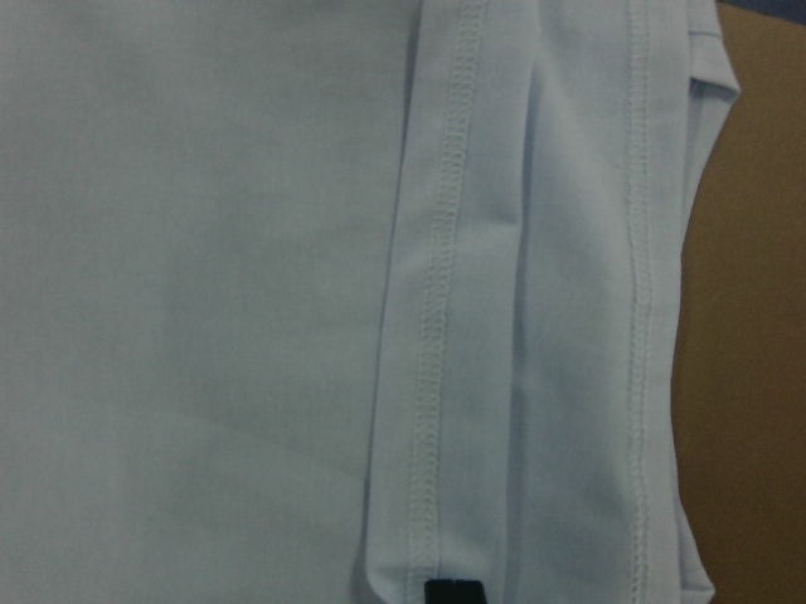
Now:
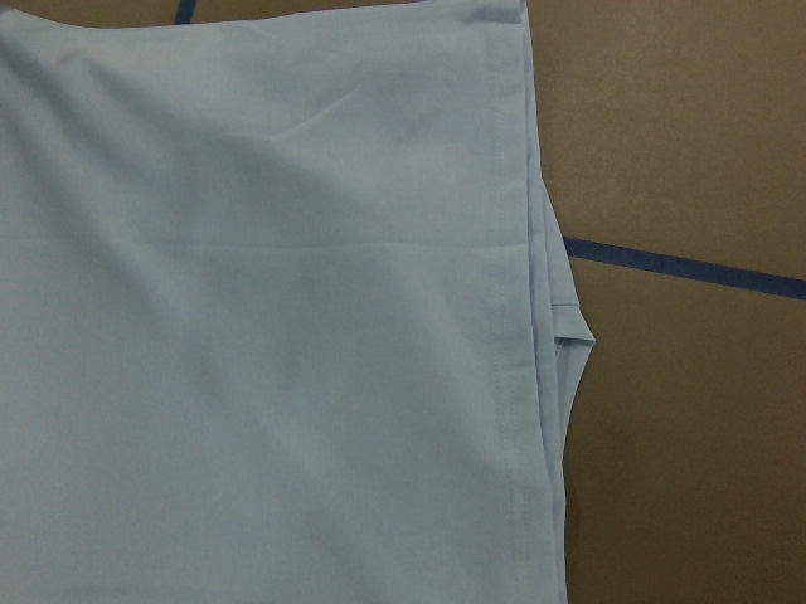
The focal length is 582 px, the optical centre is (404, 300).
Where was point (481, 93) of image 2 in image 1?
out of view
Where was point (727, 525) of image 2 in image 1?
out of view
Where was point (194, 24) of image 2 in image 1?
out of view
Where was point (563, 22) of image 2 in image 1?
out of view
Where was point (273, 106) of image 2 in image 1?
out of view
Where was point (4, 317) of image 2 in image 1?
out of view
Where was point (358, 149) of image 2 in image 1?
out of view
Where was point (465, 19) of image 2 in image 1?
out of view
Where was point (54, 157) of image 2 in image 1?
out of view
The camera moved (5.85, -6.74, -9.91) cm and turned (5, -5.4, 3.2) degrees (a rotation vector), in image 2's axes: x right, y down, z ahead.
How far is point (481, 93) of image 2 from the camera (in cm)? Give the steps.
Same point in image 1: out of view, so can't triangulate
Estimated depth ~ 31.7 cm
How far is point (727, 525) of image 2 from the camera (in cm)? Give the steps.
Same point in image 1: out of view, so can't triangulate
Estimated depth ~ 26.7 cm
